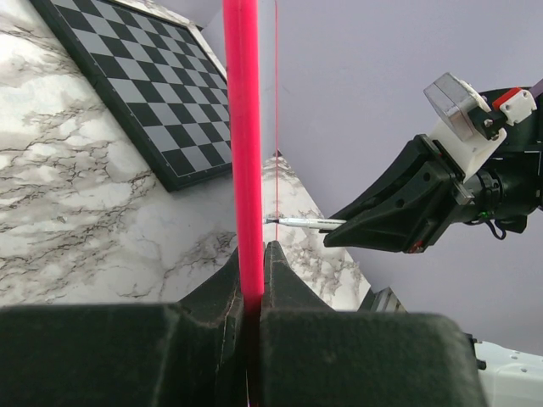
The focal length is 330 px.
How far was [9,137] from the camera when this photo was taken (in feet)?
0.898

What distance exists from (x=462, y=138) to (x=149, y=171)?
0.312 metres

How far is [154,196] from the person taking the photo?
361mm

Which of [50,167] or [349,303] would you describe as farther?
[349,303]

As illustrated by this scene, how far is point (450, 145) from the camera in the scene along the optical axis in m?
0.281

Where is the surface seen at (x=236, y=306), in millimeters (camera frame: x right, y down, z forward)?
(-9, 23, 78)

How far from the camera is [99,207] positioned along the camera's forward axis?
0.989 ft

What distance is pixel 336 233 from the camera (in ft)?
1.045

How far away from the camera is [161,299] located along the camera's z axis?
0.296m

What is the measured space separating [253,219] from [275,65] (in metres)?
0.727

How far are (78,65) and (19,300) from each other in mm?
286

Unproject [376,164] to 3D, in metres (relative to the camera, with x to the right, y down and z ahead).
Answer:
(0.208, -0.087, 0.675)

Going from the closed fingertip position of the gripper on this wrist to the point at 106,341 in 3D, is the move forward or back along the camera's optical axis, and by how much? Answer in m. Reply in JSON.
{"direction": "back", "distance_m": 0.117}

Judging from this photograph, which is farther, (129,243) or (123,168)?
(123,168)

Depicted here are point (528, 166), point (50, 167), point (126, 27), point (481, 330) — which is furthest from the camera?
point (481, 330)

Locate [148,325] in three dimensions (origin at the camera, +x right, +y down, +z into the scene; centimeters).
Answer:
(-1.2, 1.2, 3.3)

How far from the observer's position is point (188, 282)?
33.0 centimetres

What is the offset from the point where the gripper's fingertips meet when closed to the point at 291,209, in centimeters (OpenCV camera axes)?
(3.8, -1.5, 44.4)

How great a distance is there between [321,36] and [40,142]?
22.71 inches

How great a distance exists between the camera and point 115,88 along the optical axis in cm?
38.0

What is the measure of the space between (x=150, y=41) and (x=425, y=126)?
502mm

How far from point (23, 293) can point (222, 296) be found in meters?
0.209

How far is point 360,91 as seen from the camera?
2.187ft

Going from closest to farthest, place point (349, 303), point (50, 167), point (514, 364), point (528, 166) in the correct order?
point (50, 167) → point (528, 166) → point (514, 364) → point (349, 303)

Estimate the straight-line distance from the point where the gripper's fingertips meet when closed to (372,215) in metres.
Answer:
0.183

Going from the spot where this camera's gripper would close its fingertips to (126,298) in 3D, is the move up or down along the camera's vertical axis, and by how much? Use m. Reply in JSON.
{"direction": "down", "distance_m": 0.056}

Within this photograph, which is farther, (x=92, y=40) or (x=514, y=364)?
(x=92, y=40)
